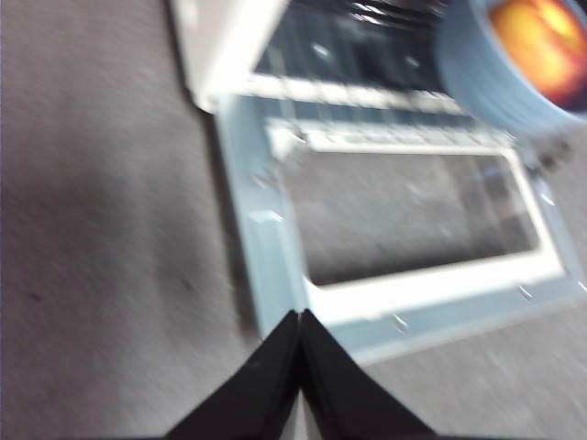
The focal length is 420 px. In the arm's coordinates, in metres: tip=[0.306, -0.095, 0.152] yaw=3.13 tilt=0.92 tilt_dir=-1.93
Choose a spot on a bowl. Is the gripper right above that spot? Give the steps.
Bowl: at (477, 74)
Where the gripper would land: (203, 378)
Gap right in the picture ≈ 0.142 m
Gap up in the picture ≈ 0.190 m
Picture right, in the arm's axes = (cos(yaw), sin(yaw)) = (cos(3.13), sin(3.13)) = (-1.000, 0.012)
Picture up, in the arm's axes = (-sin(yaw), cos(yaw)) = (-0.012, -1.000)
Move = gap right × picture right + gap up × picture up = 0.142 × (-1.000, 0.012) + 0.190 × (-0.012, -1.000) = (-0.144, -0.188) m
Target = tip + move = (0.306, -0.095) + (-0.144, -0.188) = (0.162, -0.283) m
Distance to move = √((-0.144)² + (-0.188)²) = 0.237 m
Lined up (within 0.02 m)? 0.237 ≥ 0.02, so no
